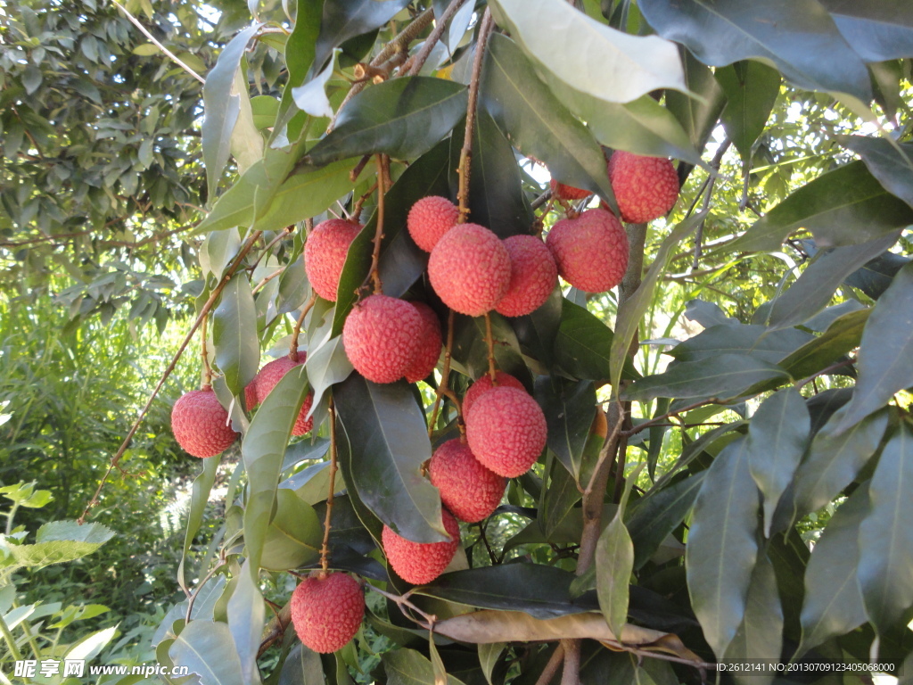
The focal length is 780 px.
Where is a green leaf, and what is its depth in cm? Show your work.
Pixel: (723, 545)
Endpoints: (714, 651), (736, 440)
Size in pixels = sqrt((736 - 714)**2 + (651 - 440)**2) = 212 px
Physical size ~ 7.6 cm
Distance = focal length * physical size / size in pixels = 780 * 7.6 / 212 = 28.0 cm
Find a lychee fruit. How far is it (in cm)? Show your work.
Pixel: (469, 269)
Endpoints: (464, 224), (476, 315)
Size in pixels = sqrt((476 - 464)**2 + (315 - 224)**2) = 92 px
Physical size ~ 3.2 cm
Distance = focal length * physical size / size in pixels = 780 * 3.2 / 92 = 27.1 cm
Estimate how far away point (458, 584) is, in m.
0.358
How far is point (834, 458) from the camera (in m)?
0.273
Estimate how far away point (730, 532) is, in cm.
27.8
